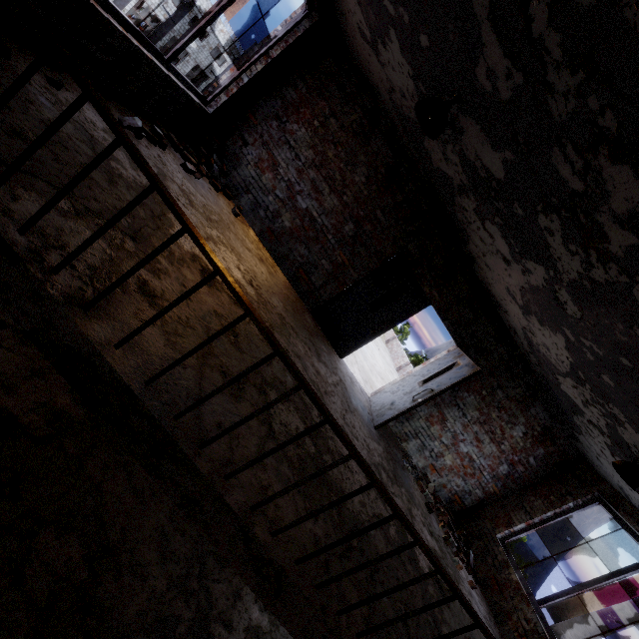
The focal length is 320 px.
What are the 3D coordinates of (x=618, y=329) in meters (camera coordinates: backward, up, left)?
(-3.21, -0.11, -3.00)

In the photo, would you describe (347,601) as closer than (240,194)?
Yes

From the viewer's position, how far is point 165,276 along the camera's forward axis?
2732 mm

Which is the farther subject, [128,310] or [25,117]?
[25,117]

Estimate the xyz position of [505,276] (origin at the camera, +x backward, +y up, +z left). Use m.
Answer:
(-5.03, 0.68, -2.93)

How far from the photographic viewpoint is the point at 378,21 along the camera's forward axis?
3.93 meters

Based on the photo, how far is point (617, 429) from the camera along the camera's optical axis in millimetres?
4625

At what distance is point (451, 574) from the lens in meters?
5.02

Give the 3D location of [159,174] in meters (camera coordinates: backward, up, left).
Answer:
(-3.88, 1.76, 1.94)

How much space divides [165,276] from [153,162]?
2094 mm

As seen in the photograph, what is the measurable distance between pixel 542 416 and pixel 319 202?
21.6ft

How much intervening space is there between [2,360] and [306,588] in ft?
17.1

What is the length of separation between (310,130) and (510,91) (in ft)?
13.3

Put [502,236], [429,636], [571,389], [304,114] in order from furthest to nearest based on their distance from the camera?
[304,114] → [571,389] → [502,236] → [429,636]

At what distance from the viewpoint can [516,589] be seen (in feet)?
19.4

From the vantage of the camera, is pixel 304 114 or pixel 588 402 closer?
pixel 588 402

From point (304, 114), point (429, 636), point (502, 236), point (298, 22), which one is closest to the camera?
point (429, 636)

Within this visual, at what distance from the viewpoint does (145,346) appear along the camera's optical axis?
2062 mm

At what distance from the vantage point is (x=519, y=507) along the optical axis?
7113 mm

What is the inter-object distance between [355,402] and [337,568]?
340cm

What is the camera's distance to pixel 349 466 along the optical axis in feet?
12.8

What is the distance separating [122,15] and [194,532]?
7.23 m

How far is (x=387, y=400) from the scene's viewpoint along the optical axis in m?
6.51
